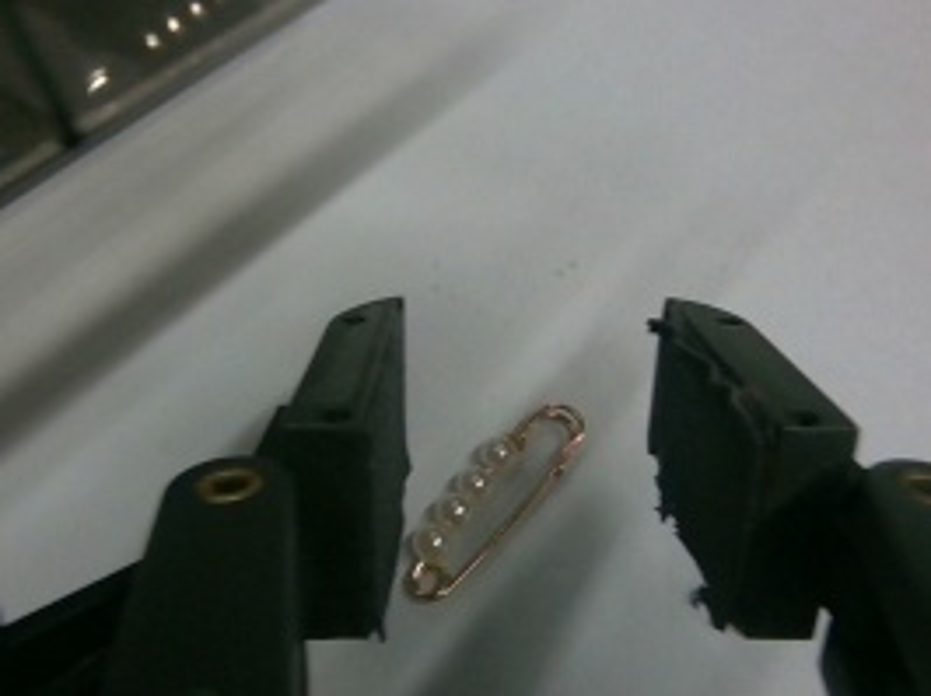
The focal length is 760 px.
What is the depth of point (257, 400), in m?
0.123
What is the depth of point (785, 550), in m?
0.075
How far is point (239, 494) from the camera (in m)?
0.068
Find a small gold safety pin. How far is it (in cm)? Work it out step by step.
Position in the image: (432, 582)
Opposite edges: (406, 587), (571, 411)
Size in pixels = sqrt((571 - 406)**2 + (587 - 411)**2) = 241 px
True size ~ 3.8 cm
Depth = focal length * true size / size in pixels = 760 * 3.8 / 241 = 12.0 cm
